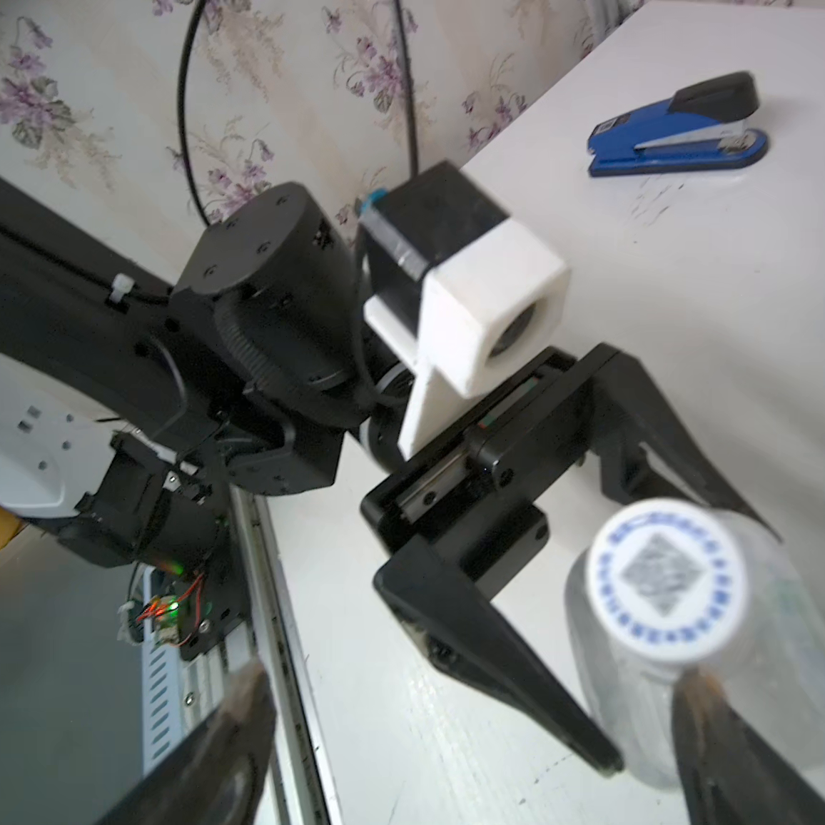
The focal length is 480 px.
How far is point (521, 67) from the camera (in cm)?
67.8
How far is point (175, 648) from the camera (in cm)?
42.6
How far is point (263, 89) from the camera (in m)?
0.56
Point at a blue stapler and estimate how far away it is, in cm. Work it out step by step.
Pixel: (688, 132)
Edge pixels: (592, 154), (747, 117)
Size in pixels = √((747 − 592)² + (154 − 117)²) = 159 px
Real size ≈ 13.5 cm
Distance = focal length × real size / size in pixels = 480 × 13.5 / 159 = 40.8 cm
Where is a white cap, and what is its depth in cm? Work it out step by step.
Pixel: (664, 560)
Edge pixels: (605, 628), (730, 534)
Size in pixels = √((730 − 605)² + (628 − 534)²) = 156 px
Real size ≈ 2.8 cm
Distance = focal length × real size / size in pixels = 480 × 2.8 / 156 = 8.6 cm
